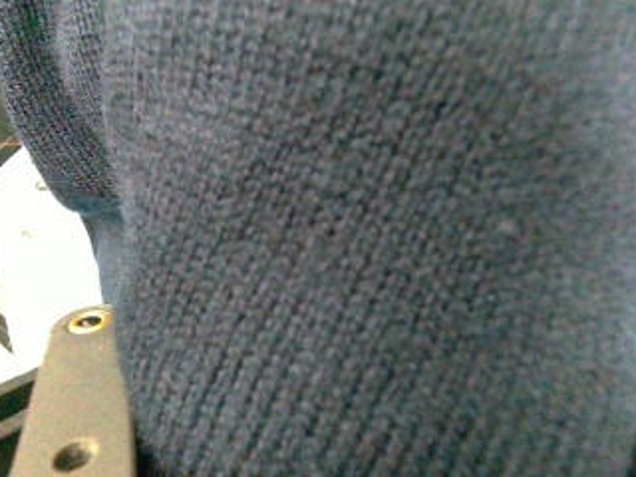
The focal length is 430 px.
Find the depth of the surface at x=372, y=289.
Answer:
5.7 cm
Is a blue-grey knit in the frame? Write 1 for yes and 0 for no.
Answer:
1
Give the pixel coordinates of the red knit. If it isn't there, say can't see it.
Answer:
can't see it
What distance separates the surface at x=448, y=211 from the surface at x=485, y=221?
Answer:
0.5 cm
